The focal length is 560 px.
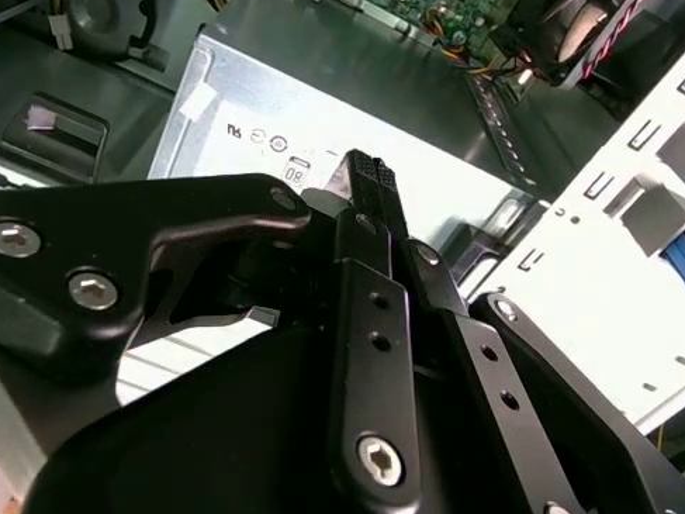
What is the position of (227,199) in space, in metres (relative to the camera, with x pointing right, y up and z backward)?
(-0.022, 0.011, -0.104)

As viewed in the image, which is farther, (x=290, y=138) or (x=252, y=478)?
(x=290, y=138)

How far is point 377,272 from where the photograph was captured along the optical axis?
101 millimetres

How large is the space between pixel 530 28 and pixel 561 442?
20.1 centimetres

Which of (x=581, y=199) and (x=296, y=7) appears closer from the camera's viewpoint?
(x=581, y=199)

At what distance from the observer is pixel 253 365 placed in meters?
0.080

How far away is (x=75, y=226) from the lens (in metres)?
0.079

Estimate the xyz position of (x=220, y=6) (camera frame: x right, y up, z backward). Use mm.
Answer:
(-66, 136, -291)

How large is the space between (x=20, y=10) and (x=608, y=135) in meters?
0.299

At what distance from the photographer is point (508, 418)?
8.0 cm

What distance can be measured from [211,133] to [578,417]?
6.20 inches

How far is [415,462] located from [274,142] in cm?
15.9

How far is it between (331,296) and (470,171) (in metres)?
0.132

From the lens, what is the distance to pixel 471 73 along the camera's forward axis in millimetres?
318

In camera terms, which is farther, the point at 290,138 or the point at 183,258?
the point at 290,138

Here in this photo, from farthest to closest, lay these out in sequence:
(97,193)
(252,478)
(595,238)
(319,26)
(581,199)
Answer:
(595,238) → (319,26) → (581,199) → (97,193) → (252,478)

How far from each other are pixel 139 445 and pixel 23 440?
14mm

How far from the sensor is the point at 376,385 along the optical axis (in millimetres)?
75

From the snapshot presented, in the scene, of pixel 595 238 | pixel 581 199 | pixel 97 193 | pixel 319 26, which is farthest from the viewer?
pixel 595 238

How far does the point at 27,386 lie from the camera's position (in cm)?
6.7

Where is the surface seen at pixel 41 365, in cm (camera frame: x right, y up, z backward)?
(-3.7, -1.3, -6.8)

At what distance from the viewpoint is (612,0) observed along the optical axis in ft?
0.638

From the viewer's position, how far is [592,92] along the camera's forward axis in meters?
0.194
